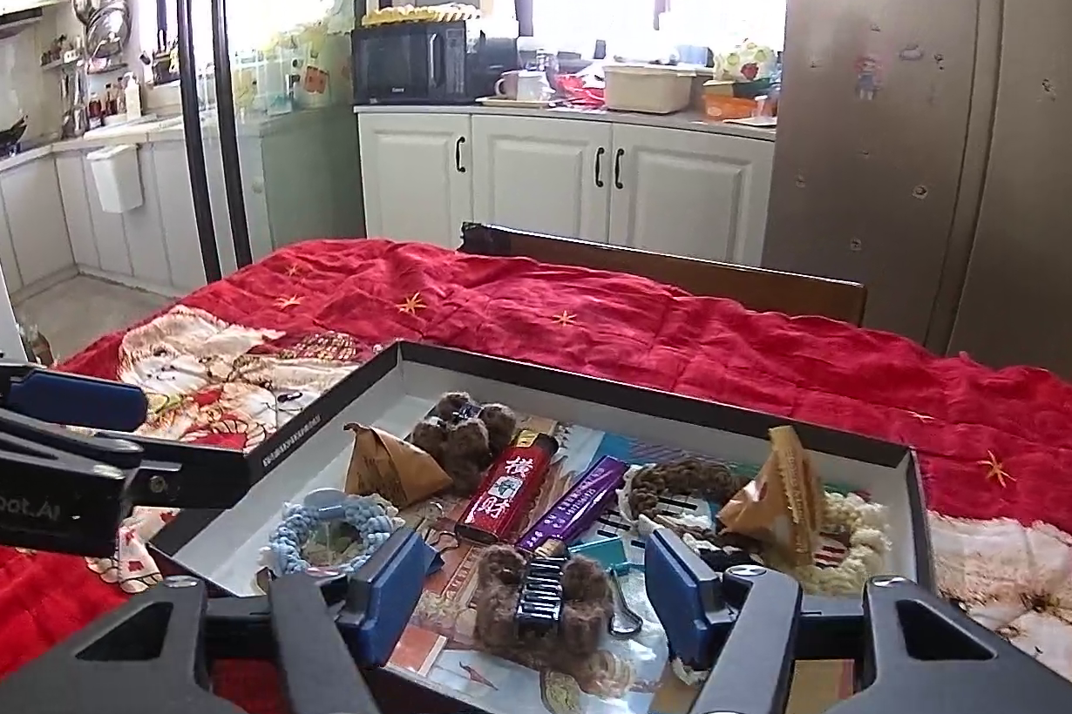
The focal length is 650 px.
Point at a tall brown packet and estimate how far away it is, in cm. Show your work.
Location: (392, 469)
Endpoints: (351, 458), (449, 486)
Apparent span = sqrt((449 - 351)^2 + (486 - 458)^2) = 102 px
True span: about 5.2 cm
Distance = focal length * true span / apparent span = 650 * 5.2 / 102 = 33.1 cm
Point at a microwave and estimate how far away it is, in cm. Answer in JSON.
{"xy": [411, 61], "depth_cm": 185.7}
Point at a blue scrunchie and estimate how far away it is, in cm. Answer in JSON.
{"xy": [363, 513], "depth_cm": 29.1}
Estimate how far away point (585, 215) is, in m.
1.835
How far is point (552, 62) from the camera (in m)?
1.908
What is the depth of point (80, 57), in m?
2.724
